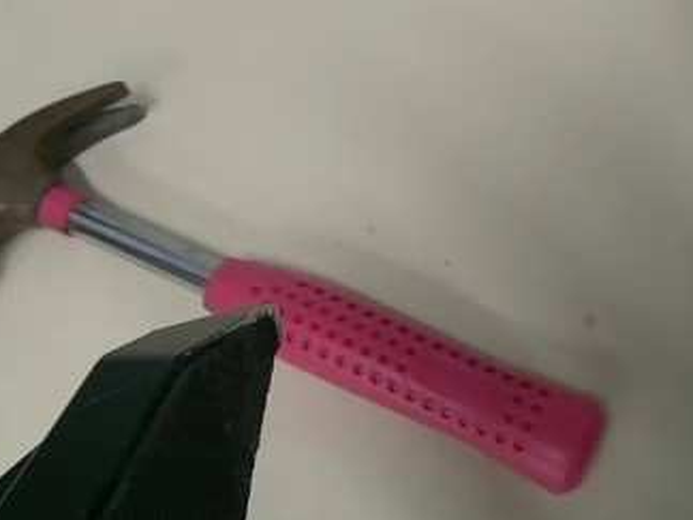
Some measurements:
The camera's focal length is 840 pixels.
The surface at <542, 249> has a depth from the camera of 21.4 centimeters.
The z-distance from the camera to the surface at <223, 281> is 21.1 centimeters.
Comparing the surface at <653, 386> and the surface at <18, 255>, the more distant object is the surface at <18, 255>.
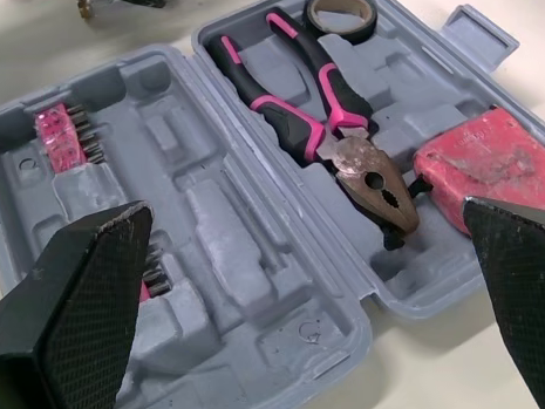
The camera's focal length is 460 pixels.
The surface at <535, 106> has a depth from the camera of 24.6 centimeters.
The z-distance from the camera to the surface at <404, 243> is 19.6 centimeters.
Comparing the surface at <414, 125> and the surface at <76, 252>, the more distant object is the surface at <414, 125>.
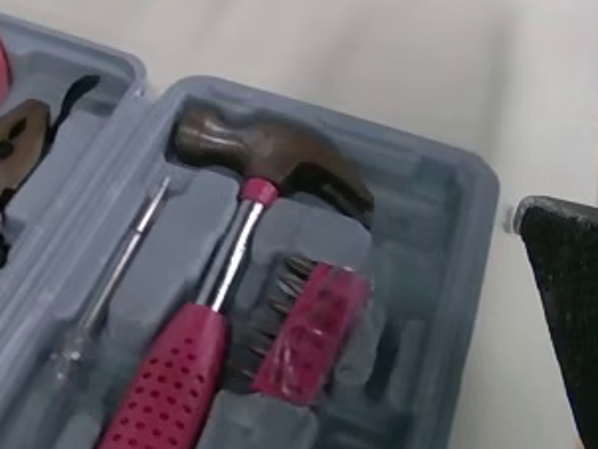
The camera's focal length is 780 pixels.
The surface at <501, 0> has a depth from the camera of 36.8 centimeters.
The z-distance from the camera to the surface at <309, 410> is 20.9 centimeters.
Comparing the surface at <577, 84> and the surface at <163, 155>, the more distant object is the surface at <577, 84>.
